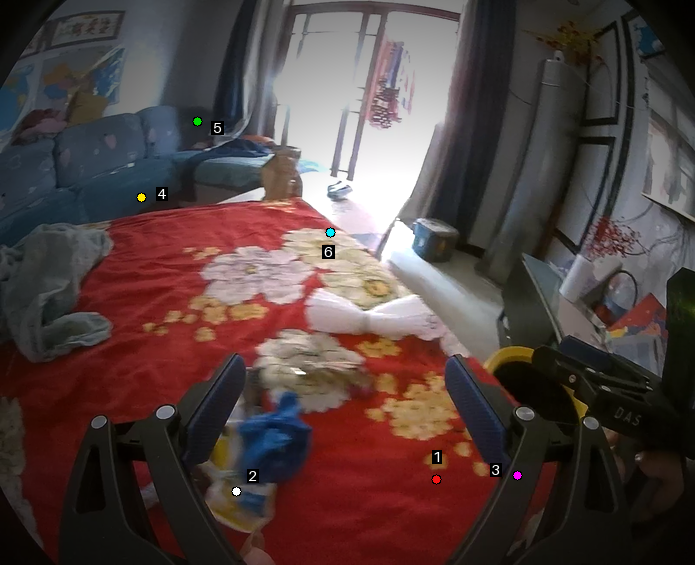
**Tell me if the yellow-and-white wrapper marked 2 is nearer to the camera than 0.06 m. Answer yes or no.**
No

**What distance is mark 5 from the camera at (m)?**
2.17

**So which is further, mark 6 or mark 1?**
mark 6

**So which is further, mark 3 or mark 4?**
mark 4

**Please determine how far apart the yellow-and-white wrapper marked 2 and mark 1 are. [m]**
0.16

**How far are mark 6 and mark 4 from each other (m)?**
1.63

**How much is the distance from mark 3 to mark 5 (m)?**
3.25

